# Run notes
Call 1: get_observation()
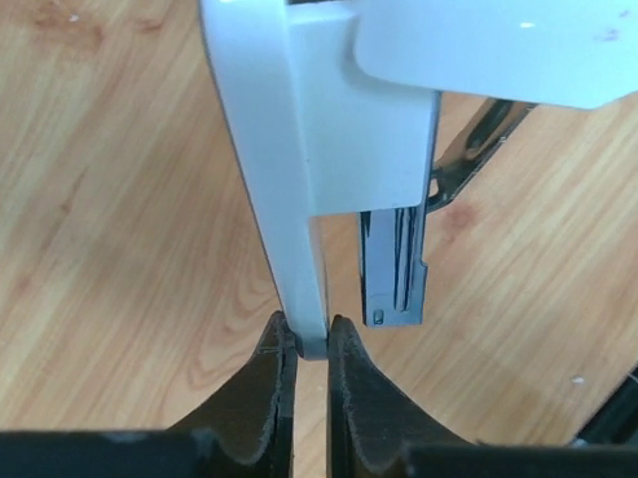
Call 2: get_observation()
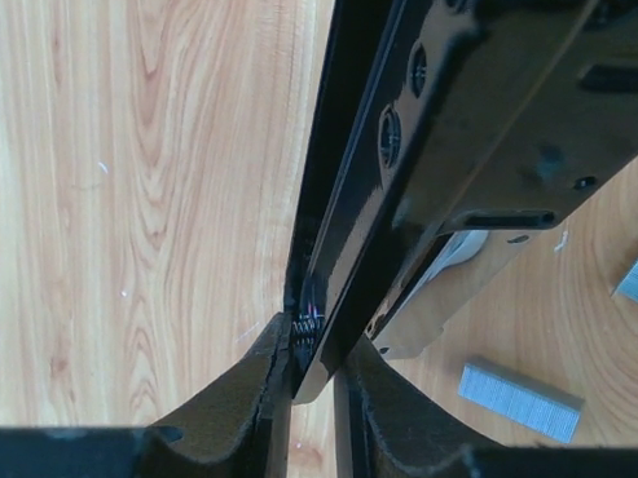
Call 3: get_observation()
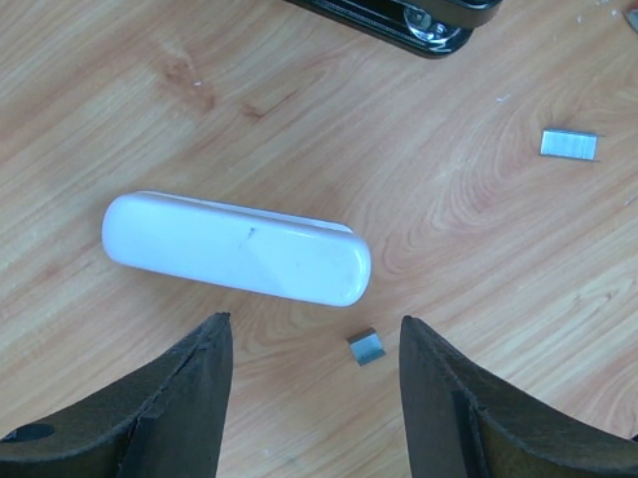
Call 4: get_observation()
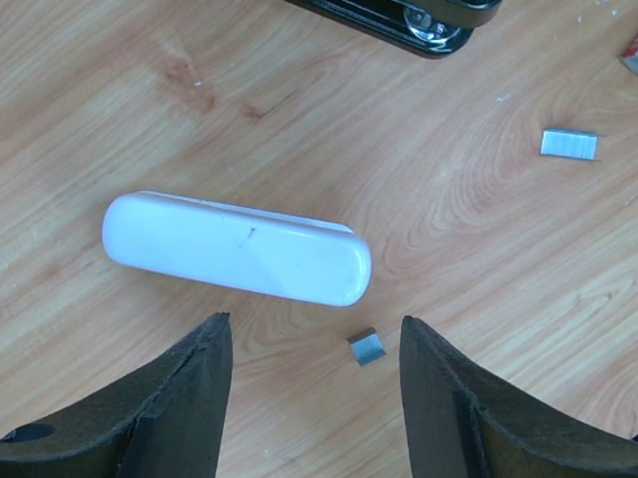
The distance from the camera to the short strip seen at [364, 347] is 26.9 cm.
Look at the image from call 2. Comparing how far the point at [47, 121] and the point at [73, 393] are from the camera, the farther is the point at [73, 393].
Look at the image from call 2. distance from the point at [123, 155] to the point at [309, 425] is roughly 14.9 cm
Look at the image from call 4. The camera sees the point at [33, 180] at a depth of 24.2 cm.
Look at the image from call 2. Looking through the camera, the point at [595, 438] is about 16.5 cm away.
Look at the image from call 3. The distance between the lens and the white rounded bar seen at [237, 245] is 21.1 cm.
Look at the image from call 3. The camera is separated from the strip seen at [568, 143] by 27.3 cm.
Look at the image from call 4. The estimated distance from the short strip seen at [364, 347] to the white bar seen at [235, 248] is 9.3 cm.
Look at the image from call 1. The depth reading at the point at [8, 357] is 23.3 cm.
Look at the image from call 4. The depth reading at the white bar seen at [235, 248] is 21.1 cm.
